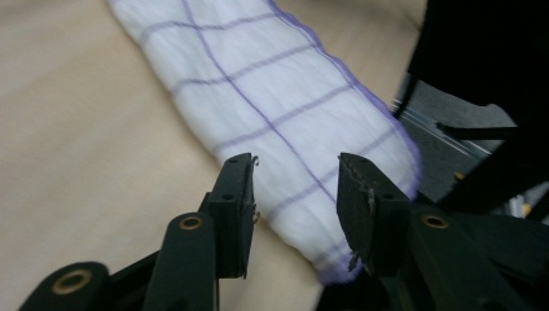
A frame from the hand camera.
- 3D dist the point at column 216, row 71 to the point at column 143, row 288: 6.0 inches
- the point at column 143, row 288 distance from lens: 2.4 inches
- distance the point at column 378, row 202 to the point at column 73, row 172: 5.3 inches
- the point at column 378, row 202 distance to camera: 2.8 inches
